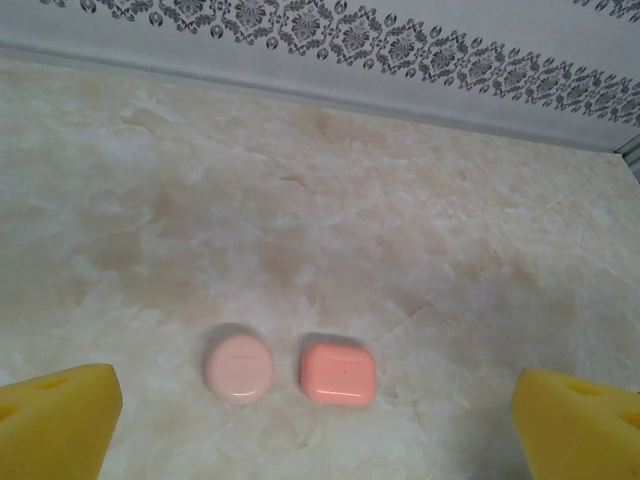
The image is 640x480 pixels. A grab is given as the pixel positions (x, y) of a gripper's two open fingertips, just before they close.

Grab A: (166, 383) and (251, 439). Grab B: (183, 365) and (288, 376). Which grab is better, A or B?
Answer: B

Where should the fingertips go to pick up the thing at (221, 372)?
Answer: [[200, 342], [276, 399]]

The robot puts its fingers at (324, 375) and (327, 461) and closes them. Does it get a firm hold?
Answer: No

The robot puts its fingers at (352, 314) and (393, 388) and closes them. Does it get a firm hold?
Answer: No

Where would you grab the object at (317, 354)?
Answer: [[334, 422], [335, 335]]

